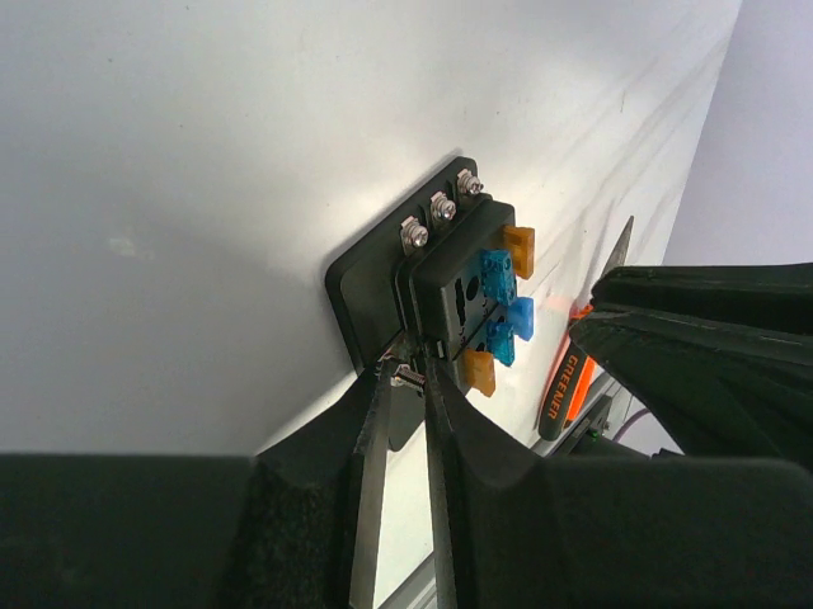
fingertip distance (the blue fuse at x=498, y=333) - 0.04m
